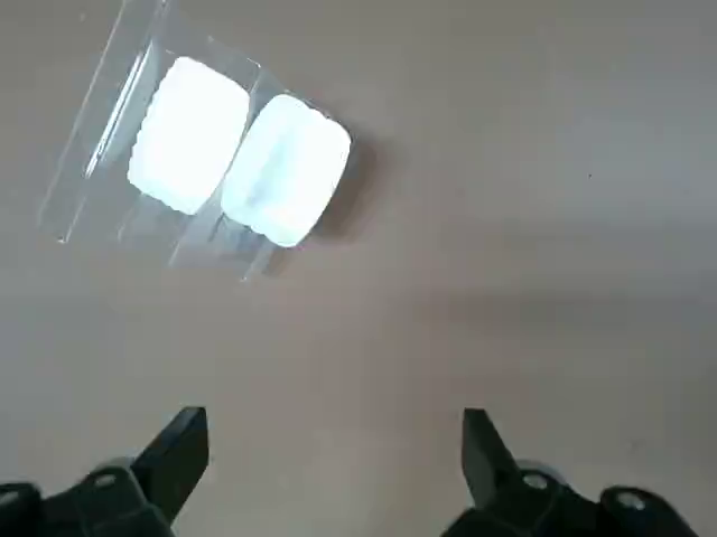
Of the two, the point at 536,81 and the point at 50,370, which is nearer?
the point at 536,81

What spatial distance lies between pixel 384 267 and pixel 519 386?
0.850 ft

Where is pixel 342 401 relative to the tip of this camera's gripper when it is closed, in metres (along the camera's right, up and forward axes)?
(-0.019, -0.137, 0.489)

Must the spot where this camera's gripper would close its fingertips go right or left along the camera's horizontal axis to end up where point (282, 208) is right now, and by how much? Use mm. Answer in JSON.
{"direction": "left", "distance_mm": 80}

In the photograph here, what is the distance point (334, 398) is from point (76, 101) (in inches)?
21.99

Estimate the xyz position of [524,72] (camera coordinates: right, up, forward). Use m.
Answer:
(0.213, 0.262, 0.558)

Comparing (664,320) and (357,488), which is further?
(357,488)

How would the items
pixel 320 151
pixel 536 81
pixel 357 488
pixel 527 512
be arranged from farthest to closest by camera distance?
pixel 357 488
pixel 536 81
pixel 320 151
pixel 527 512

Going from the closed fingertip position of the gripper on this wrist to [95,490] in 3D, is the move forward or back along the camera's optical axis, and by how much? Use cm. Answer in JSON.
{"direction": "back", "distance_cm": 6.2}

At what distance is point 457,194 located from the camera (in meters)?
0.588

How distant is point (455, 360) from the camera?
0.624 m

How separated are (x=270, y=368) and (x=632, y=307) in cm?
52.0

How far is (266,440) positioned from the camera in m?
0.664

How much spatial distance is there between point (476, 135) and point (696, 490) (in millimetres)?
603

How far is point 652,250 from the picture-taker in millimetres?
582

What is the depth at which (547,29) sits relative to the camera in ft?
1.798

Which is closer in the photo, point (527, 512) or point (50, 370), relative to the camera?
point (527, 512)

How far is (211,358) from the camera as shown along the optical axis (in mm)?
649

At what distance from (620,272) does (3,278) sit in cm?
89.5

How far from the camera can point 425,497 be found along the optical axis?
2.164 feet

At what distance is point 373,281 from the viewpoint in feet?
2.016

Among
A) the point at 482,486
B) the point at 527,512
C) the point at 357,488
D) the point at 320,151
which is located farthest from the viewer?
the point at 357,488

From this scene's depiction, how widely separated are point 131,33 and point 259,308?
41.2 centimetres

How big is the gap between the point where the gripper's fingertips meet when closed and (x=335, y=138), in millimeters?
392

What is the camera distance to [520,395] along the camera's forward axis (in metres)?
0.625

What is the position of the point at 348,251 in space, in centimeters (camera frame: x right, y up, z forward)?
(-1.6, 3.3, 61.0)

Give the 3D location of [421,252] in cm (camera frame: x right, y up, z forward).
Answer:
(8.5, 3.1, 60.4)
